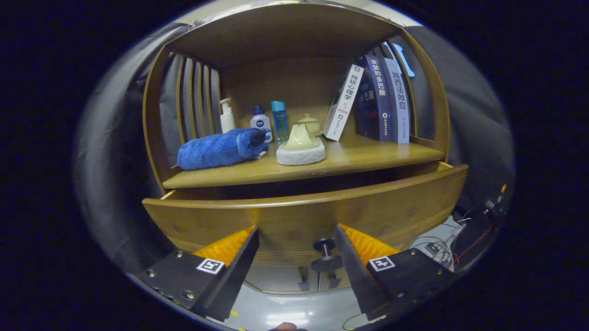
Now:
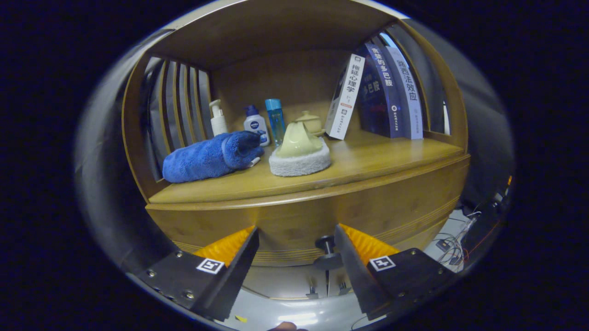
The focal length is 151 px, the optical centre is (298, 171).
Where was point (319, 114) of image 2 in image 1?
[318, 117]
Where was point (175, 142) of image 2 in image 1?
[188, 134]
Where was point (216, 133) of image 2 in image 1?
[226, 129]
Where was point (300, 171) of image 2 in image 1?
[301, 161]
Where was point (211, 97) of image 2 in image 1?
[221, 95]
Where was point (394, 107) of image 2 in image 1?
[384, 115]
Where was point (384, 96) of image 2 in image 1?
[377, 104]
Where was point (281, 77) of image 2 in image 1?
[287, 81]
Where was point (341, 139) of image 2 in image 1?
[336, 140]
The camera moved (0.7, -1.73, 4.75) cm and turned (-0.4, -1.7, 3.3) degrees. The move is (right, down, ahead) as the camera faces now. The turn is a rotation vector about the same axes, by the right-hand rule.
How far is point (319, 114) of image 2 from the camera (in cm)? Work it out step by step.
In image 1: (318, 117)
Lens distortion: too large to triangulate
Estimated depth: about 45.0 cm
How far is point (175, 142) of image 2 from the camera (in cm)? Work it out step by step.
In image 1: (188, 134)
Lens distortion: too large to triangulate
Estimated depth: about 24.2 cm
